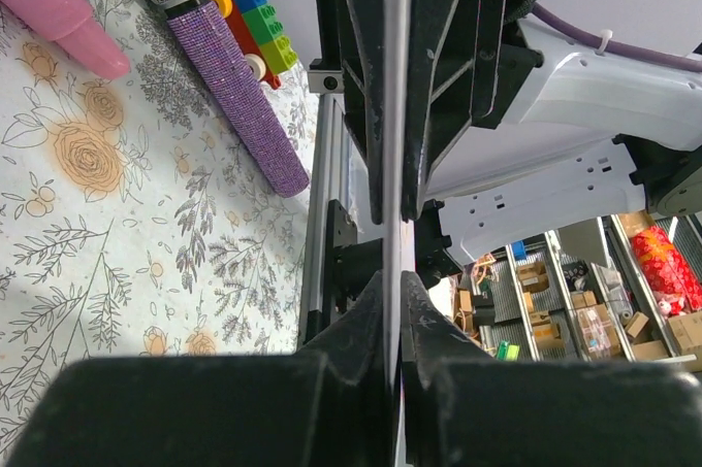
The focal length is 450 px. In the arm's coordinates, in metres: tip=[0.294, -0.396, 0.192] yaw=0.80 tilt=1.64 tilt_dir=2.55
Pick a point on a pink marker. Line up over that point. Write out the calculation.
Pink marker: pixel (100, 57)
Going straight down, the gripper lands at: (20, 388)
Gap right in the picture ~ -0.088 m (measured in the arm's xy plane; from this camera angle, the point appears right of the landing spot)
Gap up in the picture ~ 0.161 m
Picture right, in the arm's axes = (cos(yaw), sin(yaw)) = (cos(0.80), sin(0.80)) = (0.697, 0.717)
Picture up, in the arm's axes = (-sin(yaw), cos(yaw)) = (-0.717, 0.697)
Move = gap right * picture right + gap up * picture up = -0.088 * (0.697, 0.717) + 0.161 * (-0.717, 0.697) = (-0.177, 0.049) m
Target = tip + move = (0.294, -0.396) + (-0.177, 0.049) = (0.117, -0.347) m
Distance to move = sqrt((-0.177)**2 + 0.049**2) = 0.184 m
Lined up before the move (within 0.02 m)? 0.184 >= 0.02, so no
